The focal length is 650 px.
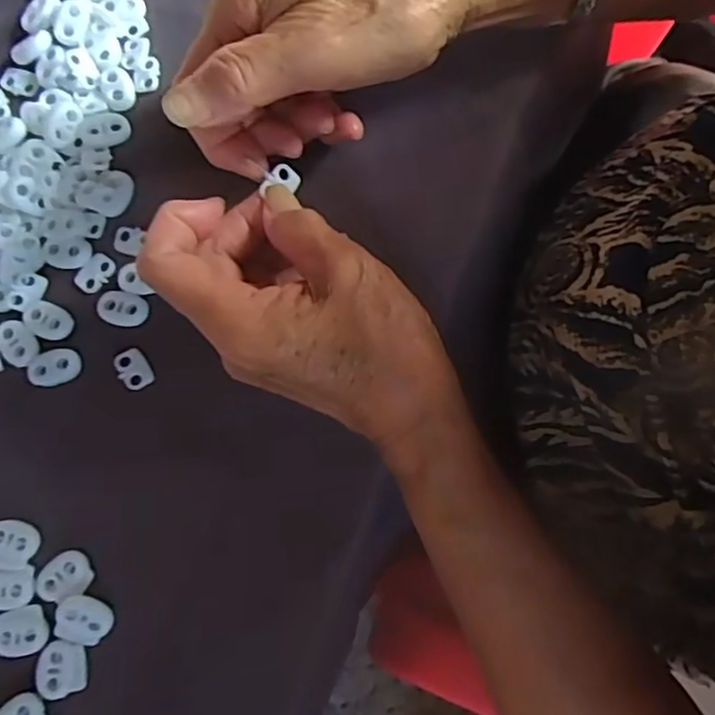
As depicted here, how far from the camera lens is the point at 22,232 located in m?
0.31

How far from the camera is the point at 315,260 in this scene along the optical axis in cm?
24.3

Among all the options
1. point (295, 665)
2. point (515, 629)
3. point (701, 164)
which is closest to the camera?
point (515, 629)

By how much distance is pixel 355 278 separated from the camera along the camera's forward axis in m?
0.24

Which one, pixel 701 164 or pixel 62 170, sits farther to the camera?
pixel 62 170

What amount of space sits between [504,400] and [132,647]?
0.20 metres

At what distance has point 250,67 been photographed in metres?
0.23

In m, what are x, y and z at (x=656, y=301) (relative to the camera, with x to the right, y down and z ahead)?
(0.127, -0.024, 0.261)

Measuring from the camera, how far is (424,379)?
23.6 cm

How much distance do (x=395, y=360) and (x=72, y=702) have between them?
20.2cm

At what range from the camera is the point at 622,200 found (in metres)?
0.30

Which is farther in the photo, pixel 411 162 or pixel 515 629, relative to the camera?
pixel 411 162

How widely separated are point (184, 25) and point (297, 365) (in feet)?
0.68

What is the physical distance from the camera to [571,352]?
0.978 feet

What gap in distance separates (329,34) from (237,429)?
0.576 ft

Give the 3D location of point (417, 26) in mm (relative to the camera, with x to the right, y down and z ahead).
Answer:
(23, -124, 233)

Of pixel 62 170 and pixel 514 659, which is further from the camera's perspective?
pixel 62 170

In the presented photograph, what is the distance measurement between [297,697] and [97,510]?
0.12 meters

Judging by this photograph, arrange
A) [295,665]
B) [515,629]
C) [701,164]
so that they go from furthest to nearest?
[295,665]
[701,164]
[515,629]

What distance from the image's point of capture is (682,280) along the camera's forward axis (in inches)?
9.97

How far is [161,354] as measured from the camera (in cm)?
31.0

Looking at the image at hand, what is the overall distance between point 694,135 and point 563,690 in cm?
24.7

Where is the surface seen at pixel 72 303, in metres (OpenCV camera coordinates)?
(-0.130, -0.026, 0.316)
